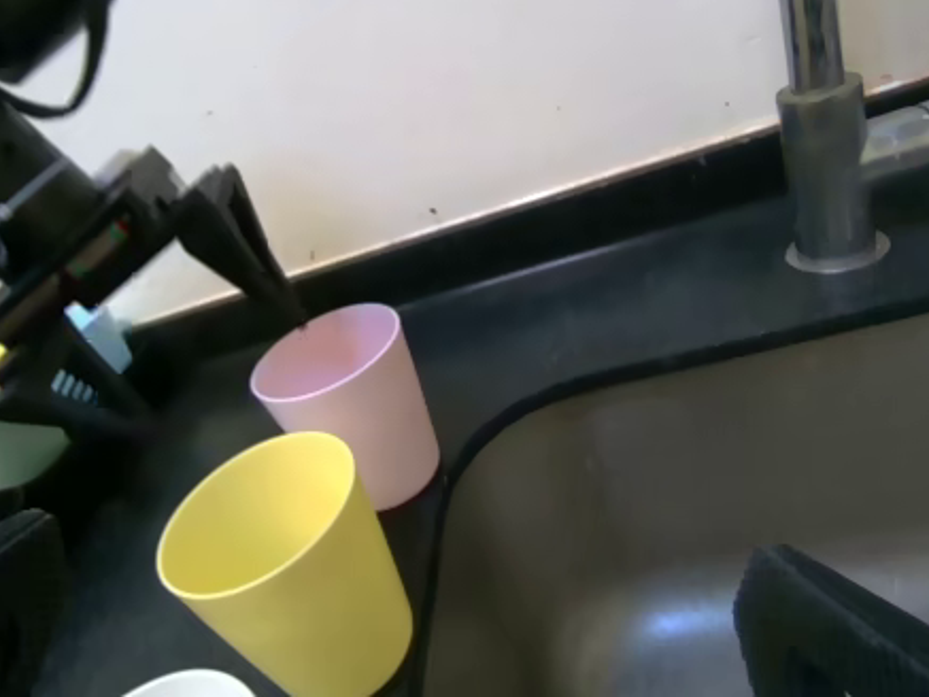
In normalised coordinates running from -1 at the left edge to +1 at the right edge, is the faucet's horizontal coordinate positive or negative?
positive
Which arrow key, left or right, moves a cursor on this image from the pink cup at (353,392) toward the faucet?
right
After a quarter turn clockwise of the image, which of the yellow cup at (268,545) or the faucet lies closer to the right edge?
the faucet
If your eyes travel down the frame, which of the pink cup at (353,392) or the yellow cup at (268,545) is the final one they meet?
the yellow cup
